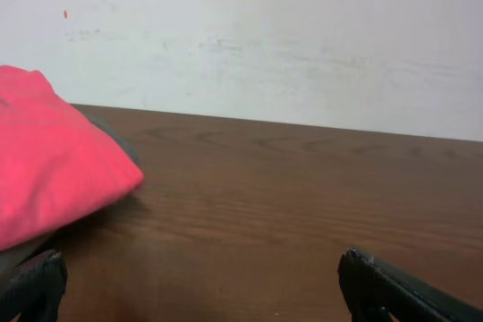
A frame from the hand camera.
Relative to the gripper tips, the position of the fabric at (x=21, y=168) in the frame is higher.
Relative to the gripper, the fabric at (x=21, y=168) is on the left.
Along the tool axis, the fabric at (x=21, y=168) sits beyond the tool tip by 11.3 cm.
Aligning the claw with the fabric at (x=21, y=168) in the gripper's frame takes 13.1 cm left and 2.4 cm down.
